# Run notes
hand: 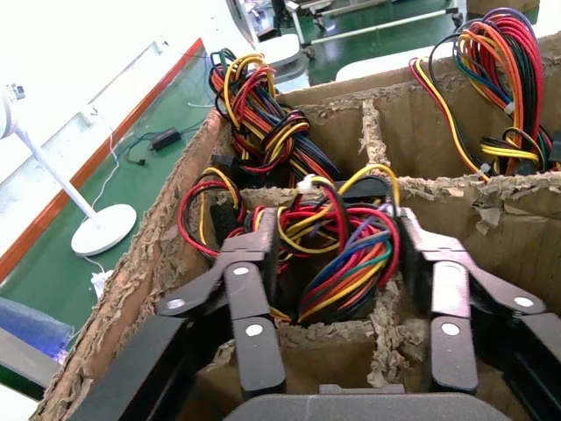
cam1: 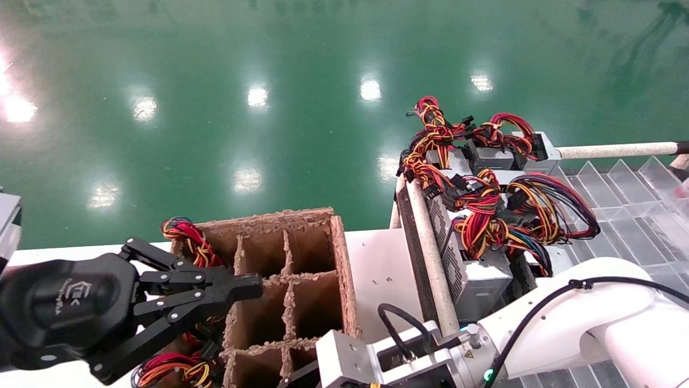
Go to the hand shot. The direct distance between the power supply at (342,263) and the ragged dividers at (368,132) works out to 102 millimeters.
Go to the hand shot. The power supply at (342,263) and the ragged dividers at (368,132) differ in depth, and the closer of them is the power supply.
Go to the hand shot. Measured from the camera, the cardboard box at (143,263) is 172 millimeters away.
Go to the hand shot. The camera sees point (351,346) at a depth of 131 millimeters.
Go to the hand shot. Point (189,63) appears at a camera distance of 3805 millimeters.
